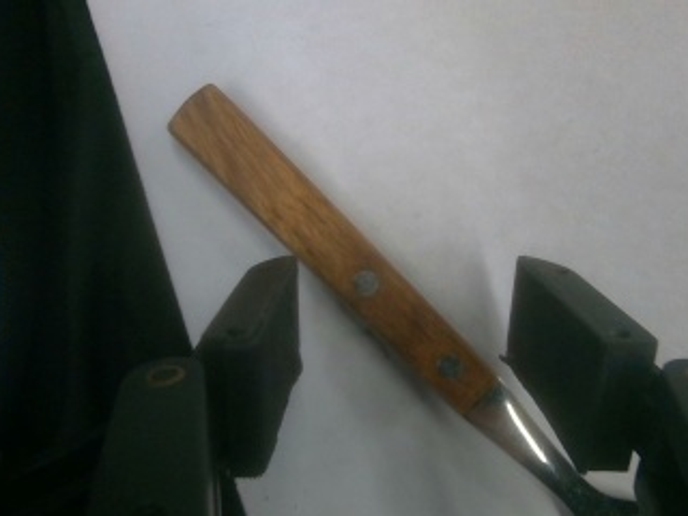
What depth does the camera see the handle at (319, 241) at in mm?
~112 mm.

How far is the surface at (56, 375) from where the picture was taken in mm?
~127 mm.

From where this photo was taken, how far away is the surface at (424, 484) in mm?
~120 mm.

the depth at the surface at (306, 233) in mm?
~113 mm.

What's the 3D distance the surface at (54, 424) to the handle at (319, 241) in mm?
~87 mm.

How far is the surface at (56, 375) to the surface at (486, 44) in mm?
~143 mm.

